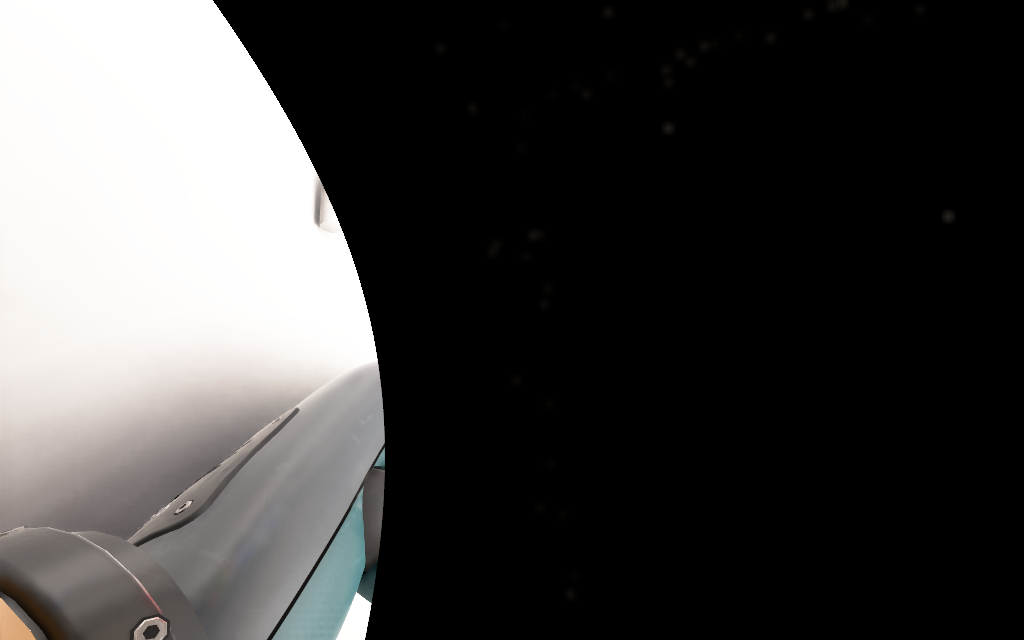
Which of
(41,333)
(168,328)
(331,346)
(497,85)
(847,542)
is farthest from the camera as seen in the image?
(331,346)

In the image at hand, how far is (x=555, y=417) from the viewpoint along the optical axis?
0.064 metres

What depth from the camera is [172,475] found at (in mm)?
116

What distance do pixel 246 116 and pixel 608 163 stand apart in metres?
0.166

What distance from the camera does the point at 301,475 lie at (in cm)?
7.7

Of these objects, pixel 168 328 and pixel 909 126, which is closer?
pixel 909 126

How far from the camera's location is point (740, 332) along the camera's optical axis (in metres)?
0.063

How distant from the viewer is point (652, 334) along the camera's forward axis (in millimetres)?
67

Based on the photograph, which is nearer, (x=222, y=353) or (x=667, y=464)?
(x=667, y=464)

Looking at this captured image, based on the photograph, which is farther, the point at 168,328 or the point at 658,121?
the point at 168,328

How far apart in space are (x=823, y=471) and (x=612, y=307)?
0.126ft

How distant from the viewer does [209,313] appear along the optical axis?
0.444 feet

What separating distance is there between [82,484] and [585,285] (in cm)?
13.4

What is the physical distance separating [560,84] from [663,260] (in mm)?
59

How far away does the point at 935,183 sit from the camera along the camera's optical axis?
66mm

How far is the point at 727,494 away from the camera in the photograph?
5.3 cm

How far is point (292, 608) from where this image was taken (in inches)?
2.42

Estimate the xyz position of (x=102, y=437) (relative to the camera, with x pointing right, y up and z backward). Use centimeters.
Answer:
(-10.9, -3.1, -10.2)

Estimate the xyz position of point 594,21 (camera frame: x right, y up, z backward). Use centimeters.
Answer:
(1.9, 6.9, -8.8)

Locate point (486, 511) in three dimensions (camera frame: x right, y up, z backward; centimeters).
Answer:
(-0.2, -1.5, -2.9)

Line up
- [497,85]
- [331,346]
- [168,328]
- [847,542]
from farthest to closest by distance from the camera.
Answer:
[331,346], [168,328], [497,85], [847,542]

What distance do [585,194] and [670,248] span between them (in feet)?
0.082

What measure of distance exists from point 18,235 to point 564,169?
0.135 metres
